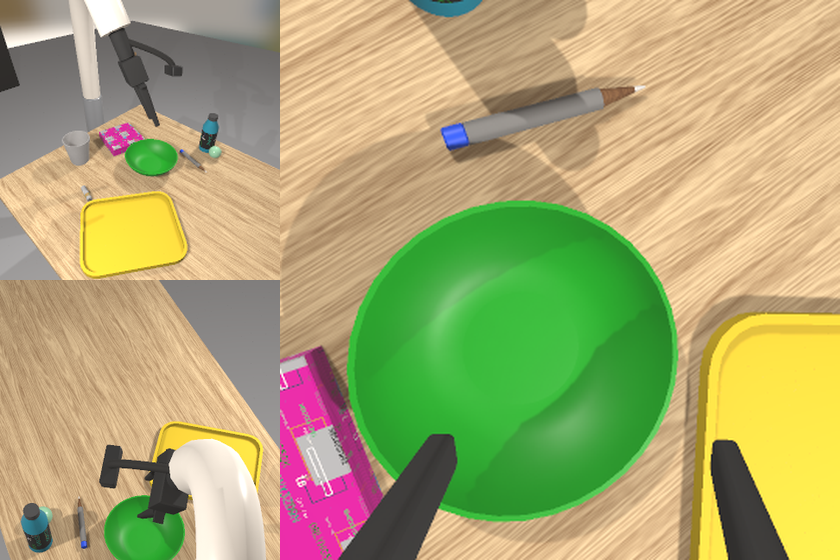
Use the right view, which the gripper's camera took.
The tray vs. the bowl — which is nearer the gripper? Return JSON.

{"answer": "bowl"}

